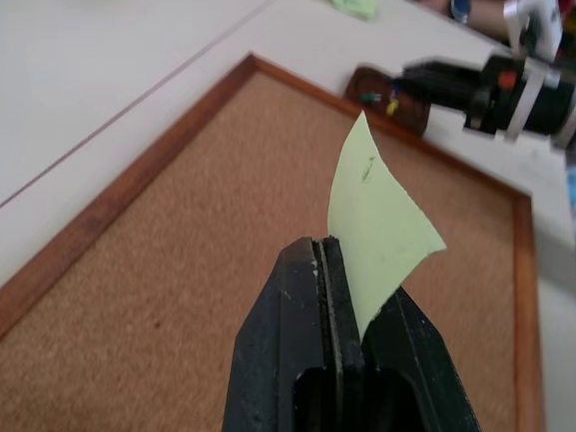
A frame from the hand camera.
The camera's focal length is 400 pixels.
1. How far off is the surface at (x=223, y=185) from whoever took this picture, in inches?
roughly 10.4 in
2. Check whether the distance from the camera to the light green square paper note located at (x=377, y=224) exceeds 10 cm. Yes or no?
no
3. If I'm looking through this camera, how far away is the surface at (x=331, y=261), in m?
roughly 0.080 m
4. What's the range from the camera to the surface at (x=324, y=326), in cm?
roughly 6.5 cm
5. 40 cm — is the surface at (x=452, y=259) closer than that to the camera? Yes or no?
yes
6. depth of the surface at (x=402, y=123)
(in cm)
roughly 37.2 cm
